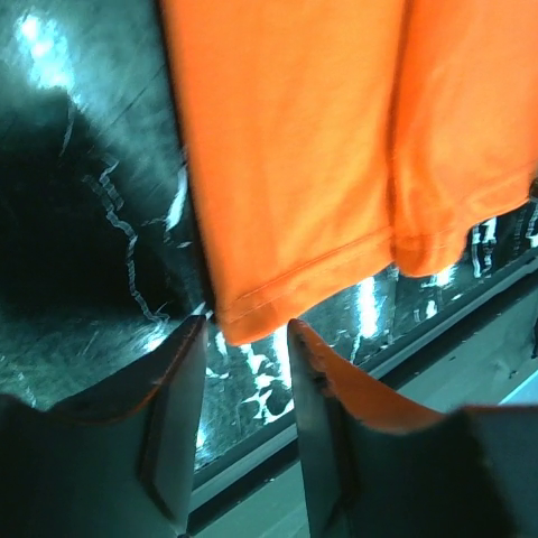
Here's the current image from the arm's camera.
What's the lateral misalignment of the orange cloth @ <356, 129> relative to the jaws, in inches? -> Right 1.5 inches.
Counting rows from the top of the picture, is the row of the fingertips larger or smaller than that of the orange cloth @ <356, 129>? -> Larger.
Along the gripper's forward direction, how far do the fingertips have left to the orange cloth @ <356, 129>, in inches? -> 2.2 inches.
